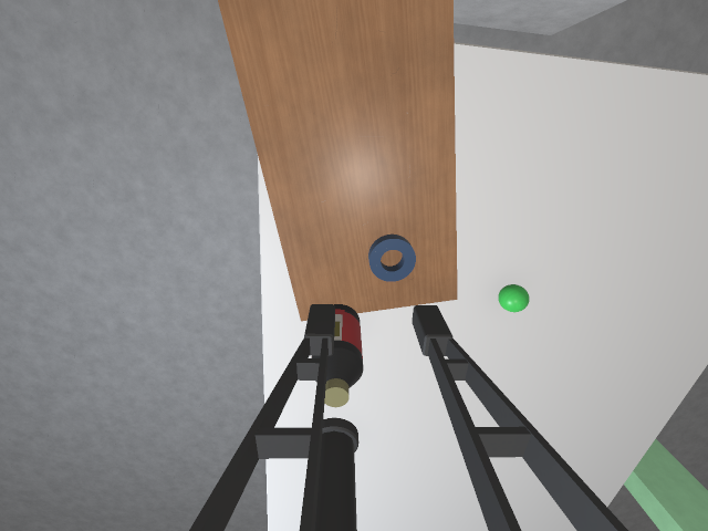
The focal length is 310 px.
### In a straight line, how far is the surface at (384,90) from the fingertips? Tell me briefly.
My estimate: 329 mm.

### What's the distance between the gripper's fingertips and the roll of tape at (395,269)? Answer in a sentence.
The gap is 327 mm.

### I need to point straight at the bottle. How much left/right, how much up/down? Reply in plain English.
14 mm to the left and 191 mm down in the gripper's frame.

